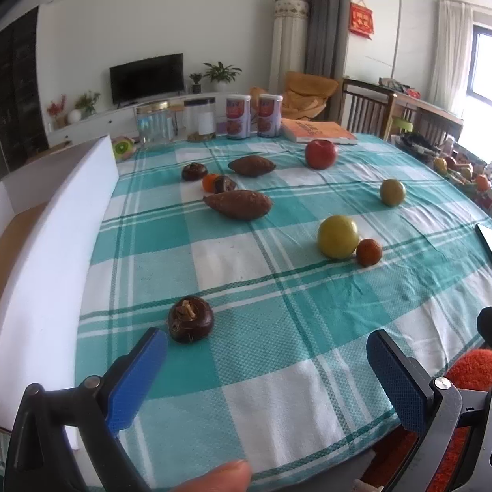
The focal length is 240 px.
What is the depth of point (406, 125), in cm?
173.6
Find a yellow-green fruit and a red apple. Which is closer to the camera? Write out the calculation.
Yellow-green fruit: pixel (337, 237), depth ≈ 26.1 cm
Red apple: pixel (322, 152), depth ≈ 43.3 cm
Comparison: 26.1 < 43.3
Closer to the camera: yellow-green fruit
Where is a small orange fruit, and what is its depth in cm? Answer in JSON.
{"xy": [367, 250], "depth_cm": 26.6}
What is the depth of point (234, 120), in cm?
54.4
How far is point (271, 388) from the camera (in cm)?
17.3
